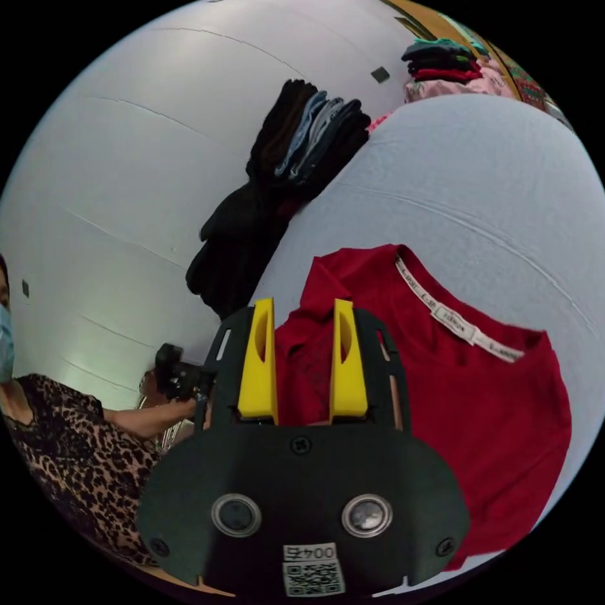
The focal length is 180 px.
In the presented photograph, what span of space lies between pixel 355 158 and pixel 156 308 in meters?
1.201

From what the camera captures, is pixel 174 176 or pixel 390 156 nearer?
pixel 390 156

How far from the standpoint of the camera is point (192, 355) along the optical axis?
1.096 metres

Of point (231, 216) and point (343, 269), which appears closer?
point (343, 269)

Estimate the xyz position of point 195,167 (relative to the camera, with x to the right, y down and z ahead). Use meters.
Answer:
(-0.492, -0.623, 0.620)

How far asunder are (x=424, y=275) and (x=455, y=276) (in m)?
0.043

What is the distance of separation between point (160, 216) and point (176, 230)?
11.4cm

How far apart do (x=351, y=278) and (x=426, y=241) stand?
0.134m

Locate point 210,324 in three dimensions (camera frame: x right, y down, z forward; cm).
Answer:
(-59.1, 13.5, 107.2)

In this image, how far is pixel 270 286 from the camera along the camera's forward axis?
21.44 inches

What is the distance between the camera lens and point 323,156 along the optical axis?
482 millimetres

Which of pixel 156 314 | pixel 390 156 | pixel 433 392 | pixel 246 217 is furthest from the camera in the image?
pixel 156 314

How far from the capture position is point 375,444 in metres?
0.042

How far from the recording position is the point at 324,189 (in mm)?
548

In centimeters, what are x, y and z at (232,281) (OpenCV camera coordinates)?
(-22.8, -6.9, 57.0)

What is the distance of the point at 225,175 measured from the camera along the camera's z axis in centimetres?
70.5

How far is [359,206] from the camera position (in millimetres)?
384

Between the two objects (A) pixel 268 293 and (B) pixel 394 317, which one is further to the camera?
(A) pixel 268 293

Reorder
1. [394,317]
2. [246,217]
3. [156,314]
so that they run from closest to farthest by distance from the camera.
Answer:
1. [394,317]
2. [246,217]
3. [156,314]

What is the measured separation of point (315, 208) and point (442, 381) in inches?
21.96

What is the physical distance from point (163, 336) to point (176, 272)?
1.431ft

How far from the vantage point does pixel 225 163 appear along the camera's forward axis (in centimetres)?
67.0

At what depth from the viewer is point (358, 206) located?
386mm
